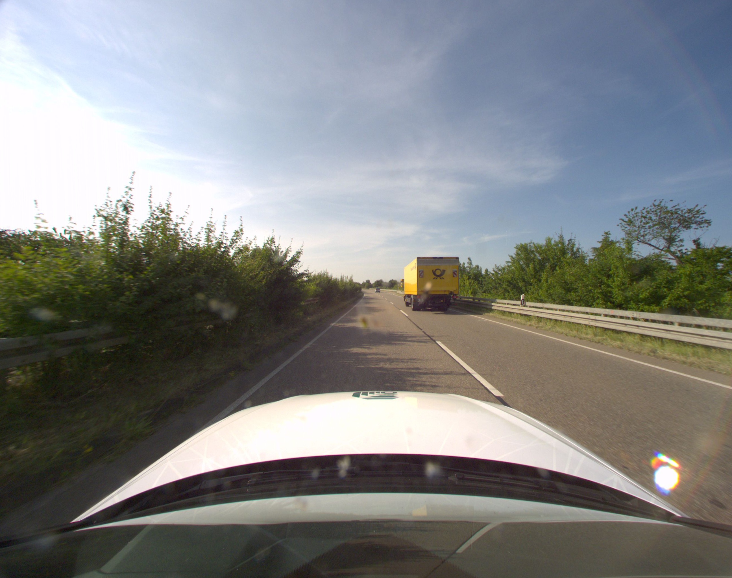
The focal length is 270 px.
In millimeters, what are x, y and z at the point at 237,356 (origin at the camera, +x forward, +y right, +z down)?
(5636, -2750, 1398)

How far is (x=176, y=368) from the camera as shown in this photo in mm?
4606

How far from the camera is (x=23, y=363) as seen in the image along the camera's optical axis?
2936 millimetres

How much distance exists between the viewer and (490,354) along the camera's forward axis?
20.9 feet

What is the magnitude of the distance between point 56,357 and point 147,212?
8.51 ft

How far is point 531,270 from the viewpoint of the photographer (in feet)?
60.4

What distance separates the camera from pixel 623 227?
2524 cm

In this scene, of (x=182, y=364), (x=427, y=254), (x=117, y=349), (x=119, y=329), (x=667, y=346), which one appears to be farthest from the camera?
(x=427, y=254)

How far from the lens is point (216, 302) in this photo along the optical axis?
191 inches

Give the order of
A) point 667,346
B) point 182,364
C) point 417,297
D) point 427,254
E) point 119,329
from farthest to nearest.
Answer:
point 417,297
point 427,254
point 667,346
point 182,364
point 119,329

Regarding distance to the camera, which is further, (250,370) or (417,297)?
(417,297)

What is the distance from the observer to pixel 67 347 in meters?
3.24

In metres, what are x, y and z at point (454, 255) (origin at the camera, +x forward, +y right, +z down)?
(15.49, 4.70, -1.76)

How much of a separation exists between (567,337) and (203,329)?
985 cm

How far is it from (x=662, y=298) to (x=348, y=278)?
3351 centimetres

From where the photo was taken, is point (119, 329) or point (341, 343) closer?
point (119, 329)

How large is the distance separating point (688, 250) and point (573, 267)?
567 inches

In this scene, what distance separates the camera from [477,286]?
29.8m

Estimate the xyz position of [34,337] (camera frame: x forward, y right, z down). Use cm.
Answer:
(297, -365, 54)

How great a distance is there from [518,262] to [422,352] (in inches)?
636

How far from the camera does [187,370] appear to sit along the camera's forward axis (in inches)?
178

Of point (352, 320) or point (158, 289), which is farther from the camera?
point (352, 320)

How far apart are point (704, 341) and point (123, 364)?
1052 cm
